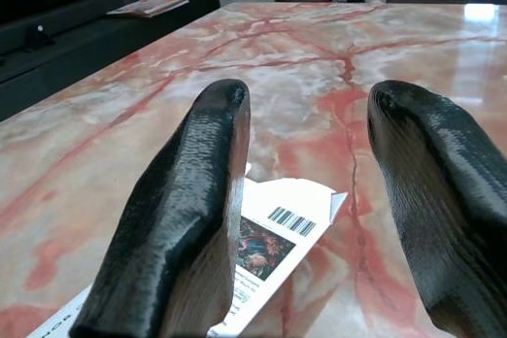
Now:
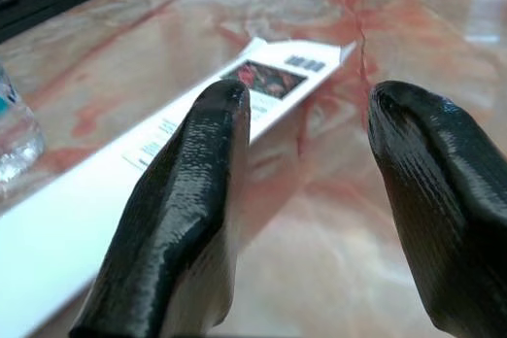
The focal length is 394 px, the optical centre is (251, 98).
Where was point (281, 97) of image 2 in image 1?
[264, 277]
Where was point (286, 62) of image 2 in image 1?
[271, 217]
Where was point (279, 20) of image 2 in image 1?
[265, 130]
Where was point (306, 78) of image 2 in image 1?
[293, 246]
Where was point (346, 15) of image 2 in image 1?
[335, 126]
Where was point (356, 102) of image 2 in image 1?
[349, 256]
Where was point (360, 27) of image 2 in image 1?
[351, 145]
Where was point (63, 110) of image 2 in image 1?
[22, 244]
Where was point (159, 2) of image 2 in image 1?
[143, 94]
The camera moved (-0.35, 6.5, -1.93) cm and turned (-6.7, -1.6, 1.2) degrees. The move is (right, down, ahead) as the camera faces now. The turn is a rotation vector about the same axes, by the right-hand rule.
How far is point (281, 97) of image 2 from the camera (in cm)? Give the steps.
In image 1: (264, 277)
Lens distortion: small
With the camera's turn undone = (264, 277) rotated by (6.7, 1.6, -1.2) degrees = (277, 224)
Shift in y = 224 - 97 = 127 px
Pixels from centre = 224 - 98 = 126 px
Depth = (focal length * move down - pixels from centre * move ahead) / shift = (394 * 6.5 - 126 * (-1.93)) / 127 = (2561 - (-243.18)) / 127 = 2804.18 / 127 = 22.1 cm
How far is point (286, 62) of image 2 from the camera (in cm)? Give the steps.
In image 1: (271, 217)
Lens distortion: small
With the camera's turn undone = (271, 217) rotated by (6.7, 1.6, -1.2) degrees = (283, 168)
Shift in y = 168 - 62 = 106 px
Pixels from centre = 168 - 98 = 70 px
Depth = (focal length * move down - pixels from centre * move ahead) / shift = (394 * 6.5 - 70 * (-1.93)) / 106 = (2561 - (-135.1)) / 106 = 2696.1 / 106 = 25.4 cm
